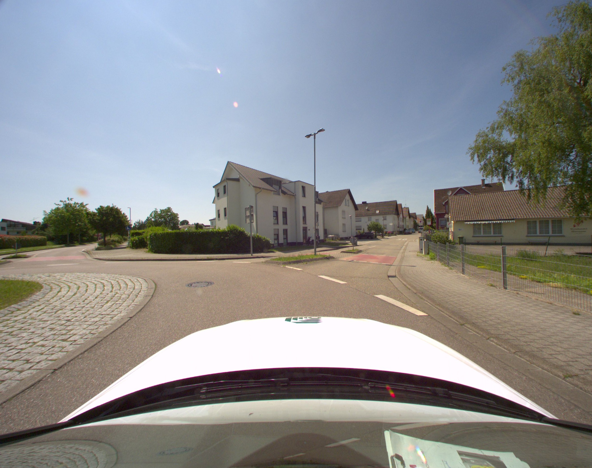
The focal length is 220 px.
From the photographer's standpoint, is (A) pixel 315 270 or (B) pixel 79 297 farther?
(A) pixel 315 270

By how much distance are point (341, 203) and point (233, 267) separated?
3654 centimetres

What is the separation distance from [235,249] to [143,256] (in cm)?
734

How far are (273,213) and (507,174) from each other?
21446mm

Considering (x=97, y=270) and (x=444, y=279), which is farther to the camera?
(x=97, y=270)

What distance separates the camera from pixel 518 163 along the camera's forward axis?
1208 centimetres

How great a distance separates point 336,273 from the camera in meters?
8.79

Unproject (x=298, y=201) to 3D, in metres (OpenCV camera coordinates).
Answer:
(-0.22, -4.14, 29.68)

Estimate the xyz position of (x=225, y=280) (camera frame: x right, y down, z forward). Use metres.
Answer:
(-2.42, 1.55, 7.20)

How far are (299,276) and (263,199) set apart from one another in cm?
1901

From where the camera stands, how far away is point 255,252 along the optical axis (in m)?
20.0

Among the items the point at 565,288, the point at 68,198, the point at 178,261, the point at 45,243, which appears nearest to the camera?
the point at 565,288

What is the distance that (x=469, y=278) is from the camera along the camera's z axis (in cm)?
733

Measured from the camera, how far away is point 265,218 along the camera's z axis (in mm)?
25999

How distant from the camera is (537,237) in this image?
2366 cm

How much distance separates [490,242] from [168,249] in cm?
3433

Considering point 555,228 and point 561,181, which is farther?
point 555,228

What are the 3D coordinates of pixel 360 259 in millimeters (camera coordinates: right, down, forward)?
(4001, 1704, 14584)

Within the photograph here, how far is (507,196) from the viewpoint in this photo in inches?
1093

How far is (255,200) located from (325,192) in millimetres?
29364

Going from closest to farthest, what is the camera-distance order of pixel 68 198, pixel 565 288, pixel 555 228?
pixel 565 288 < pixel 555 228 < pixel 68 198

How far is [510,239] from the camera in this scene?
24845 mm

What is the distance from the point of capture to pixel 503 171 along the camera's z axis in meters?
15.2
